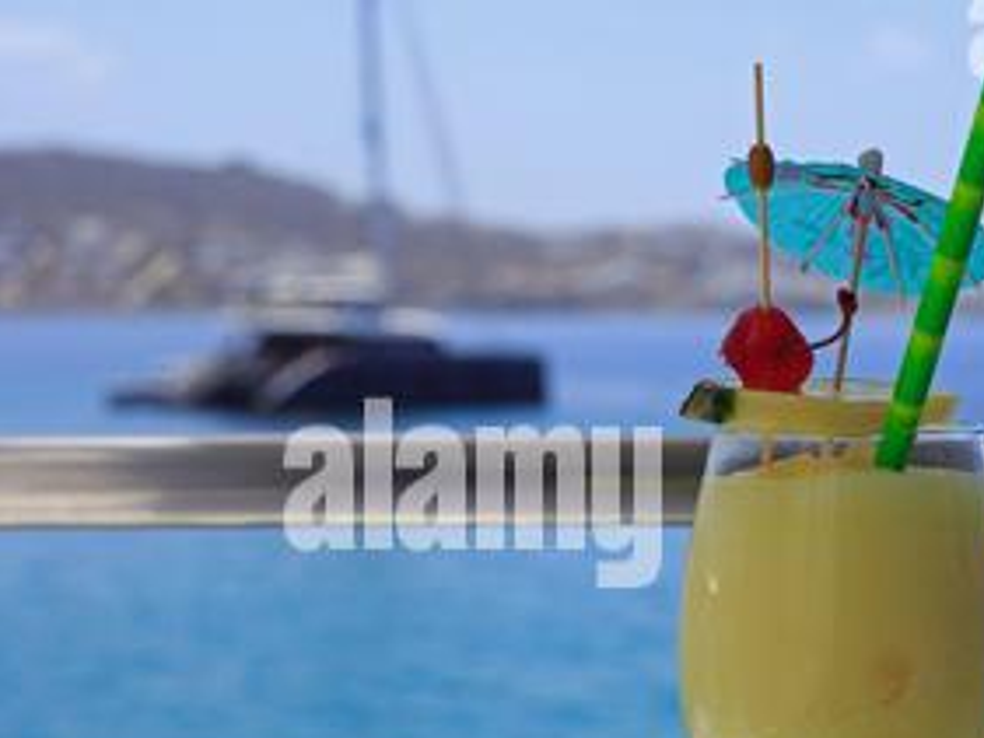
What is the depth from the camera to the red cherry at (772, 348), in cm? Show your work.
Edges: (719, 349), (814, 349)
Physical span across the line of sight ≈ 2.7 cm
Span in the image = 814 - 719 = 95 px
Focal length ≈ 2370 px
Distance from the camera = focal length * physical span / span in the image = 2370 * 2.7 / 95 = 67.4 cm
